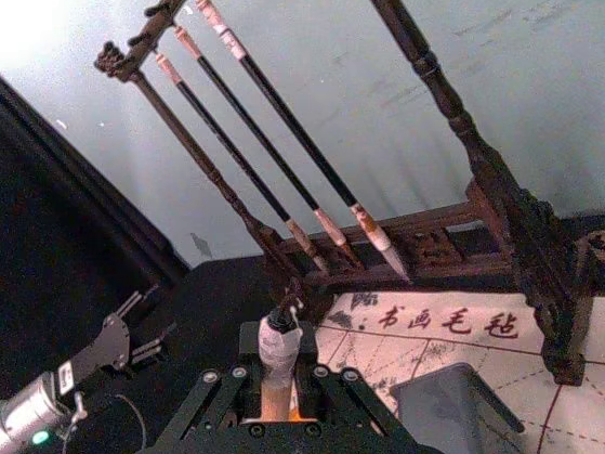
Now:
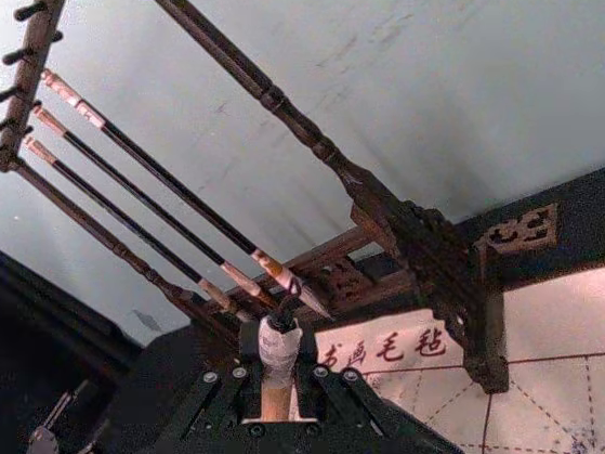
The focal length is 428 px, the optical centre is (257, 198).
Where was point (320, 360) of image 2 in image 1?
[380, 316]
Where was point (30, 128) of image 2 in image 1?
[159, 44]
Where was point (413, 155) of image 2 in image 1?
[529, 143]
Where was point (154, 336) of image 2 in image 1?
[203, 260]
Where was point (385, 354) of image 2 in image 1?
[451, 326]
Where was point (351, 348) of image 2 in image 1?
[414, 313]
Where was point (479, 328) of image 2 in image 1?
[566, 324]
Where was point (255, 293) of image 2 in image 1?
[340, 242]
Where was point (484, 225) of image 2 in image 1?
[583, 228]
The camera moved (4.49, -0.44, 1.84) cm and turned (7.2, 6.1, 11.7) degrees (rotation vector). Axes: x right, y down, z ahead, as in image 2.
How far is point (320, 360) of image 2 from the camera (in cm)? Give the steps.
Match in image 1: (380, 316)
Lens distortion: small
With the camera's turn undone = (380, 316) rotated by (-7.2, -6.1, -11.7) degrees = (363, 348)
Parallax in x = 363 - 320 = 43 px
Pixels from centre = 363 - 257 = 106 px
Depth = (focal length * move right - pixels from centre * move ahead) / parallax = (428 * 4.49 - 106 * 1.84) / 43 = (1921.72 - 195.04) / 43 = 1726.68 / 43 = 40.2 cm
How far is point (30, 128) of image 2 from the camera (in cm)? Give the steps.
Match in image 1: (159, 44)
Lens distortion: small
With the camera's turn undone = (159, 44) rotated by (-7.2, -6.1, -11.7) degrees = (90, 125)
Parallax in x = 90 - 30 = 60 px
Pixels from centre = 90 - 257 = -167 px
Depth = (focal length * move right - pixels from centre * move ahead) / parallax = (428 * 4.49 - (-167) * 1.84) / 60 = (1921.72 - (-307.28)) / 60 = 2229 / 60 = 37.1 cm
